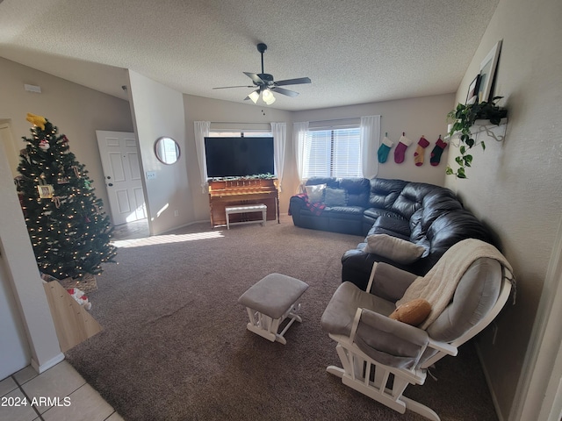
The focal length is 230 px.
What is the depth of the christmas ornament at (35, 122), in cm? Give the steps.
Opposite edges: (26, 116), (45, 124)
Real span ≈ 19.2 cm
Apparent span = √((45 - 26)² + (124 - 116)²) = 21 px
Distance from the camera = focal length · real span / apparent span = 230 · 19.2 / 21 = 210.3 cm
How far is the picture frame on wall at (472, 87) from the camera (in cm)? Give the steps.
Opposite edges: (477, 74), (470, 104)
Real span ≈ 28.4 cm
Apparent span = √((477 - 470)² + (104 - 74)²) = 31 px
Distance from the camera = focal length · real span / apparent span = 230 · 28.4 / 31 = 210.7 cm
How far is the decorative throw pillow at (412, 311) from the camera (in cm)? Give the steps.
Opposite edges: (390, 314), (429, 314)
Real span ≈ 20.1 cm
Apparent span = 429 - 390 = 39 px
Distance from the camera = focal length · real span / apparent span = 230 · 20.1 / 39 = 118.5 cm
